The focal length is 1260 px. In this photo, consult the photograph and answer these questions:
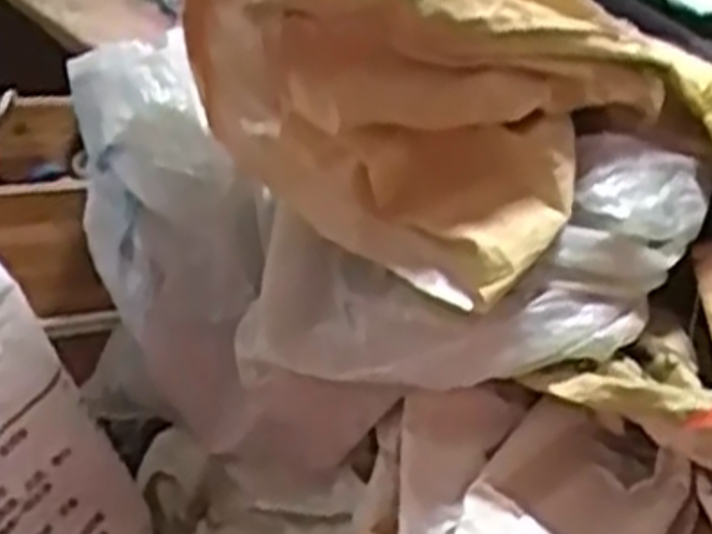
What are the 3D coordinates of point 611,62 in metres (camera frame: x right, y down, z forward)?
(0.147, -0.118, 0.722)

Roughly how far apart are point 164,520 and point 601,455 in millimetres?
350

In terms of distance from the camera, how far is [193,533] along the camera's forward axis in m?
0.911

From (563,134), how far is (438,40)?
4.22 inches

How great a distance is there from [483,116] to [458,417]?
0.588ft

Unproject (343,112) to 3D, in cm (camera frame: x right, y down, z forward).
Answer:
(-0.7, -8.4, 69.3)

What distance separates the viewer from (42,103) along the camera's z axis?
115.6 centimetres

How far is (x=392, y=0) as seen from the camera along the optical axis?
0.656 meters

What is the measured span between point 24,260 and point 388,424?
1.228 ft

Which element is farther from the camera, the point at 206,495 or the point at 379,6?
the point at 206,495

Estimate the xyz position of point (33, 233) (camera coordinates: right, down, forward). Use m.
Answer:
(-0.250, -0.026, 0.992)

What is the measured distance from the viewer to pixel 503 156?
71.1cm

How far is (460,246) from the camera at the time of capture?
0.704 meters

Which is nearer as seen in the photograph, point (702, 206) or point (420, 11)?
point (420, 11)

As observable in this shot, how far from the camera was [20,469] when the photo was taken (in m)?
0.782

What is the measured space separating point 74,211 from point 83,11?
40.4 centimetres

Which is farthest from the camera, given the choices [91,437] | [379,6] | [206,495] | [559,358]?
[206,495]

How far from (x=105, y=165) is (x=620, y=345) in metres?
0.342

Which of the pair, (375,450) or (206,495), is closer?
(375,450)

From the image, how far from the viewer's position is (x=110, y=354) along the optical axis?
0.983 m

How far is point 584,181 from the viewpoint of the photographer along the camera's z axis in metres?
0.732

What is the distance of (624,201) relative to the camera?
73.0 centimetres

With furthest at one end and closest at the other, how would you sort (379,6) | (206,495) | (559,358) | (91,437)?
(206,495)
(91,437)
(559,358)
(379,6)
